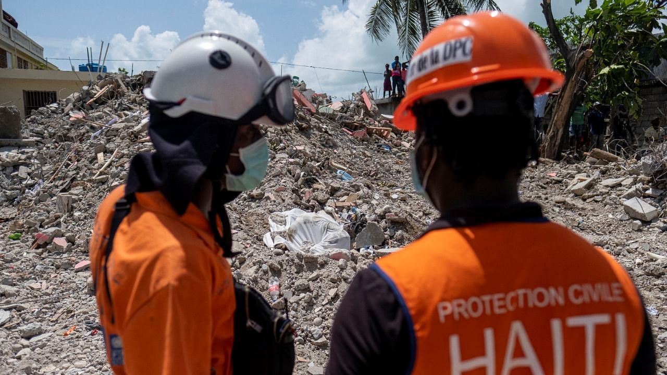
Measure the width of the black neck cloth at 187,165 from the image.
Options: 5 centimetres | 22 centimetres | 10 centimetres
22 centimetres
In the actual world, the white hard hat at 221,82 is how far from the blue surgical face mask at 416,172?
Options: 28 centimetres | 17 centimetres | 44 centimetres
44 centimetres
